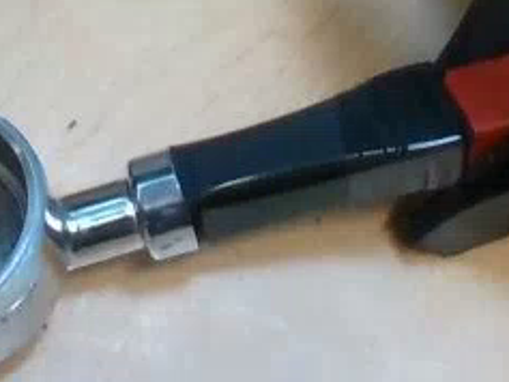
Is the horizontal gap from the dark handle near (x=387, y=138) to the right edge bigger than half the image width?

No.

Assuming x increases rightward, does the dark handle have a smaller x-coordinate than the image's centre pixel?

No.

